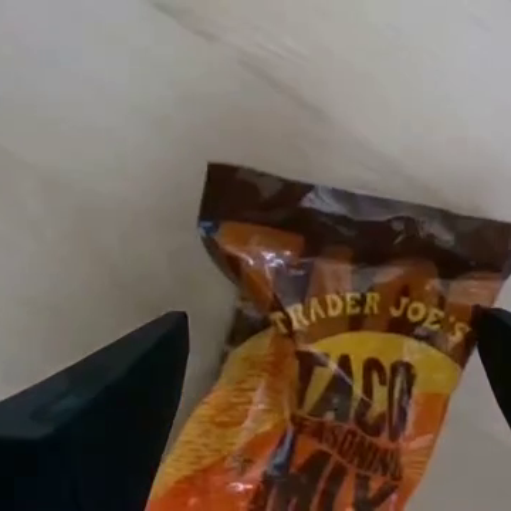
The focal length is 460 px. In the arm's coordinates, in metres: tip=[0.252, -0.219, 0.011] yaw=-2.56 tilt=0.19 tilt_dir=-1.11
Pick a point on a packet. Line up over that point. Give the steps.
Packet: at (364, 271)
Spot straight below the gripper: (330, 333)
Error right in the image ≈ 0.005 m
Error up in the image ≈ 0.016 m
Image right, in the arm's axes = (cos(yaw), sin(yaw)) = (cos(-2.56), sin(-2.56)) = (-0.836, -0.549)
Image up, in the arm's axes = (-sin(yaw), cos(yaw)) = (0.549, -0.836)
Move = error right × image right + error up × image up = 0.005 × (-0.836, -0.549) + 0.016 × (0.549, -0.836) = (0.005, -0.016) m
Target = tip + move = (0.252, -0.219) + (0.005, -0.016) = (0.257, -0.235) m
Distance to move = √(0.005² + (-0.016)²) = 0.017 m
Lined up before the move (within 0.02 m)? 0.017 < 0.02, so yes
